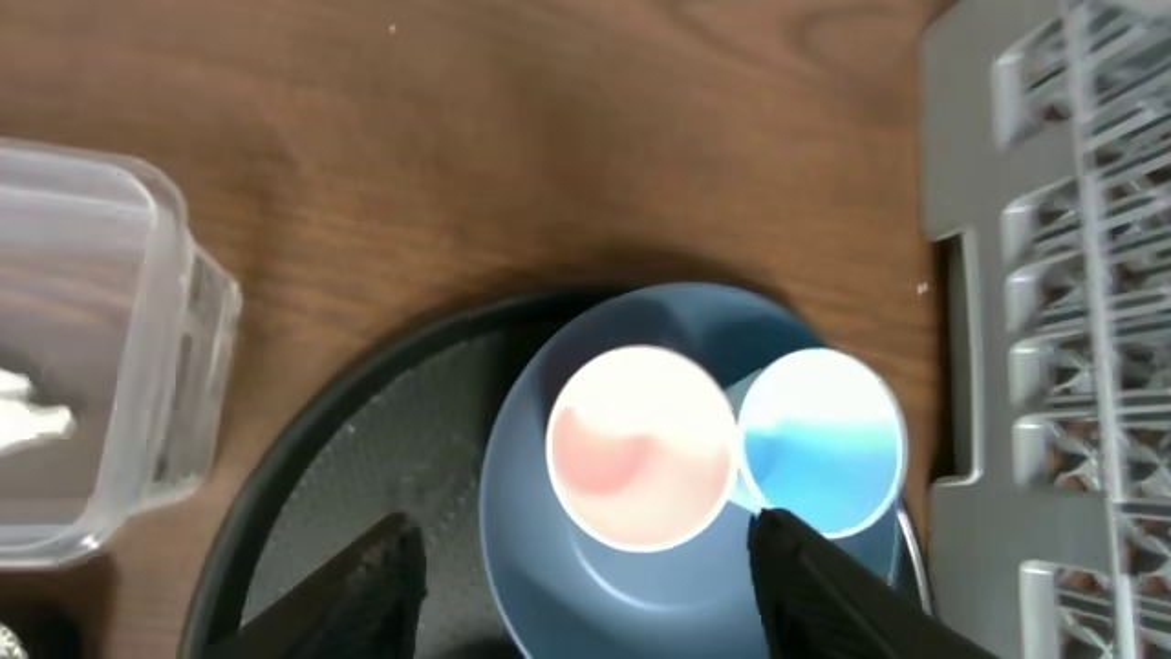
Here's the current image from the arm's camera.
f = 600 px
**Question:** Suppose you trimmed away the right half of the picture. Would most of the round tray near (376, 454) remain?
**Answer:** Yes.

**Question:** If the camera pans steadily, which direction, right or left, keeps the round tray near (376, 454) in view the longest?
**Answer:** Left.

